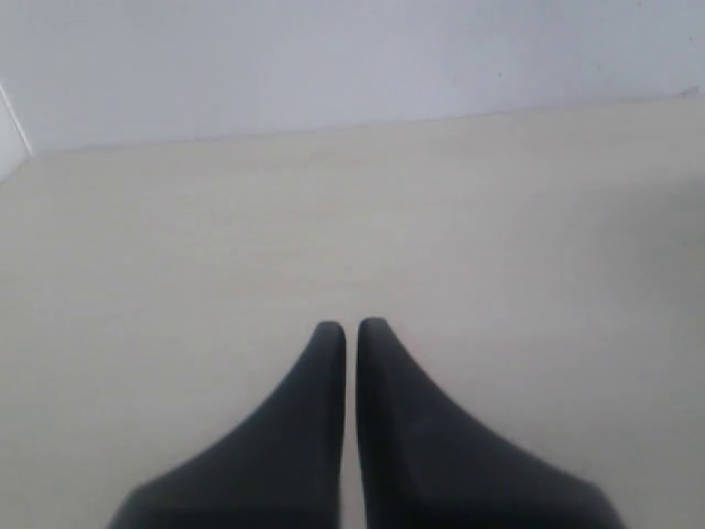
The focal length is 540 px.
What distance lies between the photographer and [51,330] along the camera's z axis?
41.2cm

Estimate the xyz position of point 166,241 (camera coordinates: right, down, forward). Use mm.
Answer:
(-168, 2, 498)

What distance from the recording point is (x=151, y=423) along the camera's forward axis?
1.085 feet

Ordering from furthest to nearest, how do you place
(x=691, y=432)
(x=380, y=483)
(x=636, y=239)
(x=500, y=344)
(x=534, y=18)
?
(x=534, y=18) → (x=636, y=239) → (x=500, y=344) → (x=691, y=432) → (x=380, y=483)

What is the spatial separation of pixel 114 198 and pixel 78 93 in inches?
6.89

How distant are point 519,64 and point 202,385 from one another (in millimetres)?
504

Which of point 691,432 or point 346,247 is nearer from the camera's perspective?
point 691,432

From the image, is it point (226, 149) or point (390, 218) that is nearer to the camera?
point (390, 218)

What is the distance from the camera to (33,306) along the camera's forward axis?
17.25 inches

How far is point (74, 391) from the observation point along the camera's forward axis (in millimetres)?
358

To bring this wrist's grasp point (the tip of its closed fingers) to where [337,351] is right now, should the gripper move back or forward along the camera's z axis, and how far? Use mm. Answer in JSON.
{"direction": "back", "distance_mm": 19}

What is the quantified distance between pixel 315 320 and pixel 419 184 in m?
0.209

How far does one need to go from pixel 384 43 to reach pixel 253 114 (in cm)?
18.1

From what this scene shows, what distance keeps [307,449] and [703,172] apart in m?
0.551

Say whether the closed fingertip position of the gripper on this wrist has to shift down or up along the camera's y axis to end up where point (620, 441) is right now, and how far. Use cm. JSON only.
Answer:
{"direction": "down", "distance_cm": 7.4}

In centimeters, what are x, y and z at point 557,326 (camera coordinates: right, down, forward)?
(13.7, 5.7, 36.0)

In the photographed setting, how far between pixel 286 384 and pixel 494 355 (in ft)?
0.928

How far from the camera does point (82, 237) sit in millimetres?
518

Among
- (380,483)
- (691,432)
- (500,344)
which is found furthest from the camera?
(500,344)

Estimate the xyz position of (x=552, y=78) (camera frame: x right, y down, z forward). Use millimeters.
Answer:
(238, -190, 644)

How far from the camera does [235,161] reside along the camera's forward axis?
627 millimetres

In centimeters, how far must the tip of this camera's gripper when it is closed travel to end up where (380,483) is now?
4.5

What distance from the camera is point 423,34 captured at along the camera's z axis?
2.017 ft

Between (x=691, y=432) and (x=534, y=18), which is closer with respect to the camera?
(x=691, y=432)

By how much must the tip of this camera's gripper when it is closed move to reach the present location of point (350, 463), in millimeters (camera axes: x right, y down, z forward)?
(-1, 89, 175)

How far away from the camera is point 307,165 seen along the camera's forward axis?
59.9 centimetres

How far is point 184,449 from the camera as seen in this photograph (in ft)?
1.029
